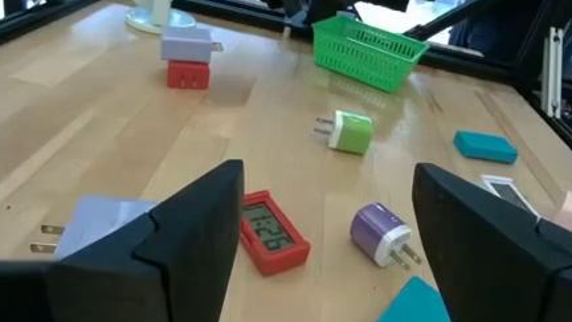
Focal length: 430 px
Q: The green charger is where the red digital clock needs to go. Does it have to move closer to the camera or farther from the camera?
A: Farther
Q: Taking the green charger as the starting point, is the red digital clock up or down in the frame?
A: Down
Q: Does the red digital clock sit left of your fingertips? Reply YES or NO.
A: YES
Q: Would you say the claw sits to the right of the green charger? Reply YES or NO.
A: NO
